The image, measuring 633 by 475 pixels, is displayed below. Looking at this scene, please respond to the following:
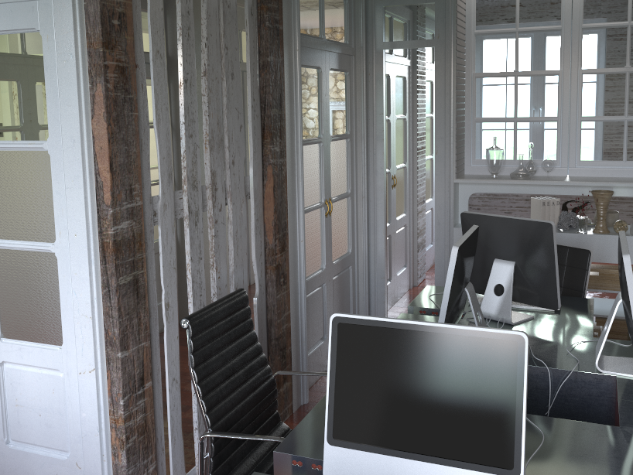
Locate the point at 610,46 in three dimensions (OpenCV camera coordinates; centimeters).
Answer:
(202, -131, 460)

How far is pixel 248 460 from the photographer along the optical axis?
2.58 meters

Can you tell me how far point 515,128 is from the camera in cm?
491

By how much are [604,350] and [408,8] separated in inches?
114

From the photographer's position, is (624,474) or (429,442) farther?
(624,474)

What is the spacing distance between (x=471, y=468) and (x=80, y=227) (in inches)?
73.5

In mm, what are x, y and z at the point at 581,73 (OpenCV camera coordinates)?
(1842, -1136, 4676)

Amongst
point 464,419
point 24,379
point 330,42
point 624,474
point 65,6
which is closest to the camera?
point 464,419

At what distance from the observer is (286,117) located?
145 inches

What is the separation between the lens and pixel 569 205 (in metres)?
8.12

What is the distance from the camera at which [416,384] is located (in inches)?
65.7

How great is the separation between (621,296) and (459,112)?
2.58 metres

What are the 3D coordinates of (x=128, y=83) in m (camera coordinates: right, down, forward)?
(-0.67, -0.55, 2.44)

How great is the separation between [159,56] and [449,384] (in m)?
1.75

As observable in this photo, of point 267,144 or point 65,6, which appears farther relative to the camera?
point 267,144

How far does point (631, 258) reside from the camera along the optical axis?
4480 mm

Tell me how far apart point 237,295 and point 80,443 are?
1.03 m

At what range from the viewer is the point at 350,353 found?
5.68 feet

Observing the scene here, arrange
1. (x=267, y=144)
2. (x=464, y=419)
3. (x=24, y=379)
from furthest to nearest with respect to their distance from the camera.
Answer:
(x=267, y=144) > (x=24, y=379) > (x=464, y=419)

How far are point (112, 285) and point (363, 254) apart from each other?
9.15 ft

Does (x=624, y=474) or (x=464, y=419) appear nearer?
(x=464, y=419)

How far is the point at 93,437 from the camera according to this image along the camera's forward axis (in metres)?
2.98

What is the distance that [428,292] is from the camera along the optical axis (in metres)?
3.69
